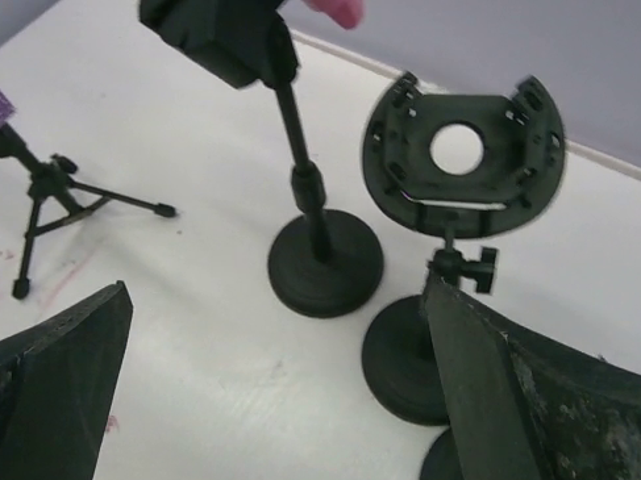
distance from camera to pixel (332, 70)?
Approx. 0.629 metres
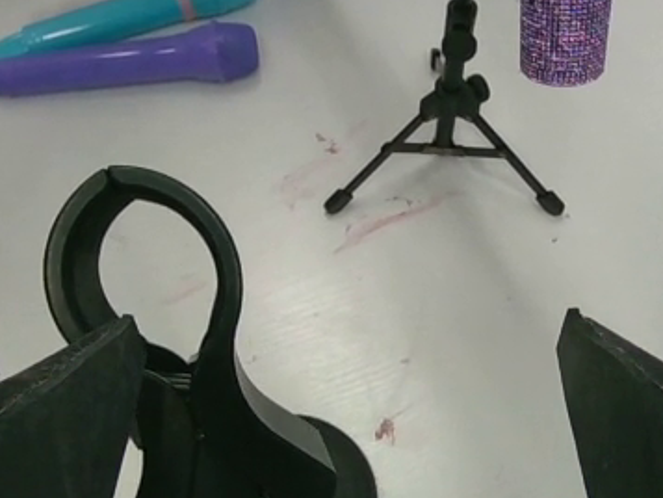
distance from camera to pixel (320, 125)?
Approx. 0.604 metres
